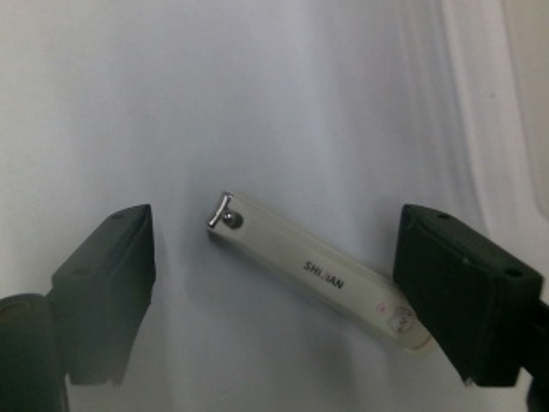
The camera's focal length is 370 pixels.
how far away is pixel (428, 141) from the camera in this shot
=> 11.1 centimeters
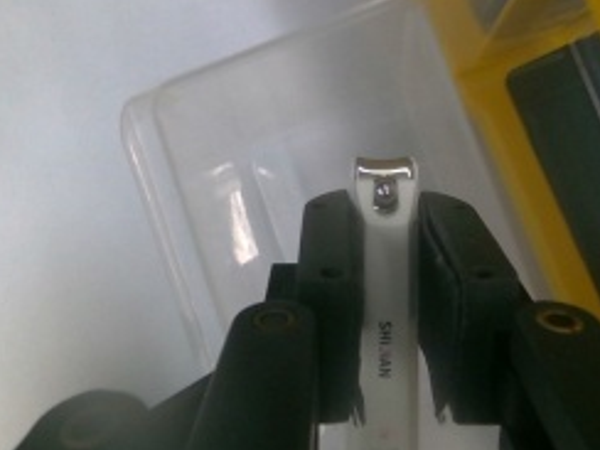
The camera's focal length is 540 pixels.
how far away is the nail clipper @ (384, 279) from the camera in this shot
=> 8.6 centimeters
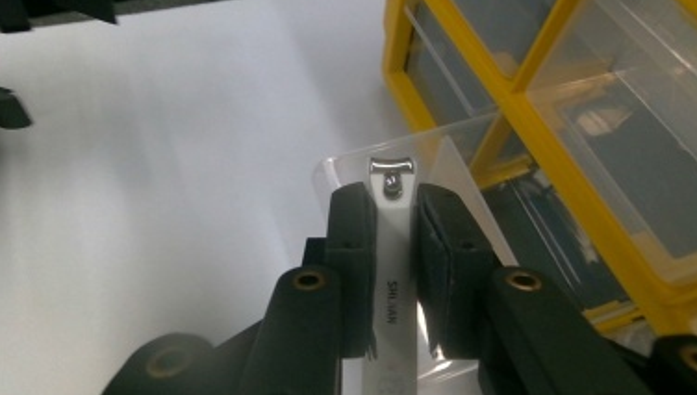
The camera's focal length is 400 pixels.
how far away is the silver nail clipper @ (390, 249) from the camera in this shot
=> 8.6 centimeters
